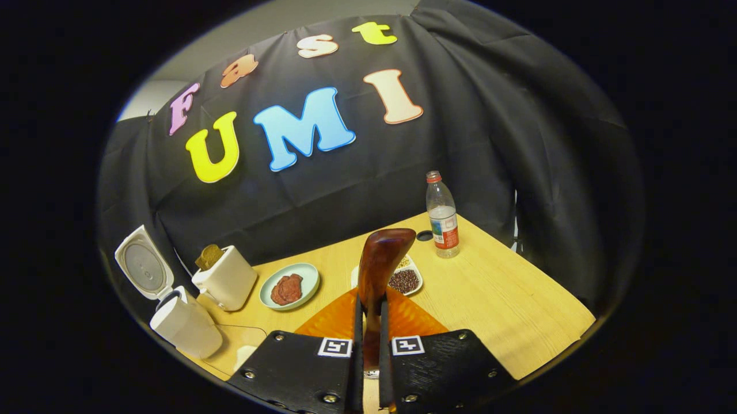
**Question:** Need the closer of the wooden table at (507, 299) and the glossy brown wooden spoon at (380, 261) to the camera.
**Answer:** The glossy brown wooden spoon.

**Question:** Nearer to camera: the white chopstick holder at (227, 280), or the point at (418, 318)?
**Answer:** The point at (418, 318).

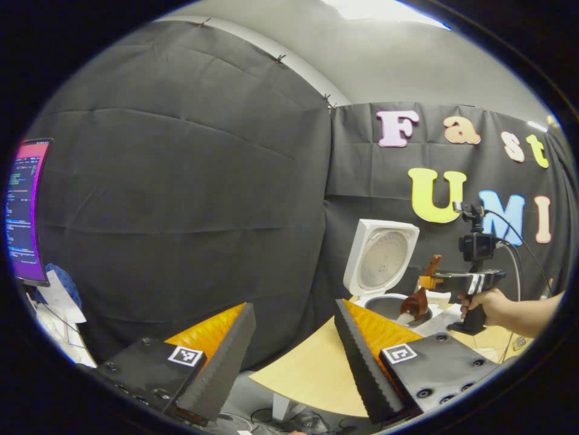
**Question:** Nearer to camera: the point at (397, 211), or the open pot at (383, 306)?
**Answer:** The open pot at (383, 306).

